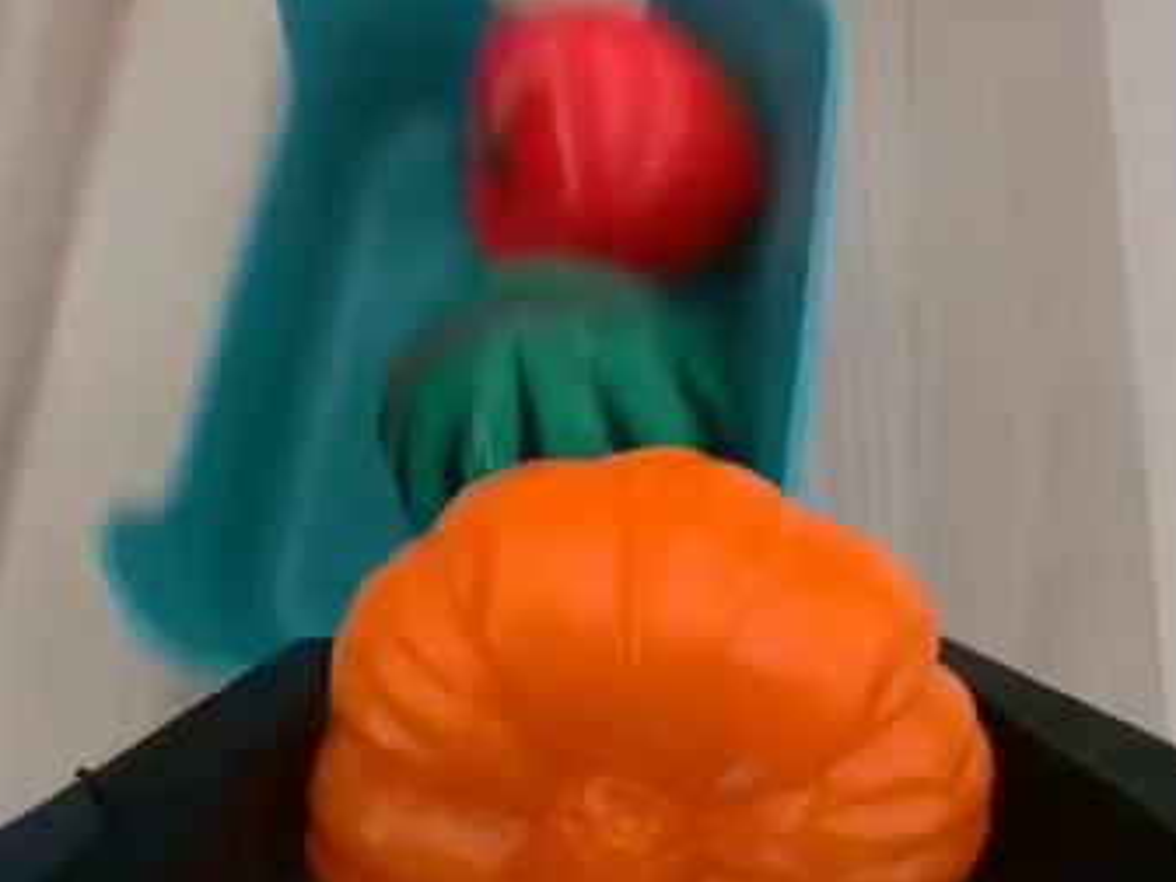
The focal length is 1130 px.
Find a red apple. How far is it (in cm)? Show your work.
Pixel: (614, 138)
Edge pixels: (474, 140), (754, 140)
Apparent size = 754 - 474 = 280 px
Physical size: about 5.2 cm
Distance from the camera = focal length * physical size / apparent size = 1130 * 5.2 / 280 = 21.0 cm
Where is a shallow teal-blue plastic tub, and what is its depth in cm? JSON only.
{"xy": [232, 568], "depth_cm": 21.4}
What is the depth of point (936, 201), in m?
0.253
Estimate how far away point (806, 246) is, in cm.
18.2
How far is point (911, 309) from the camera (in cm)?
24.5
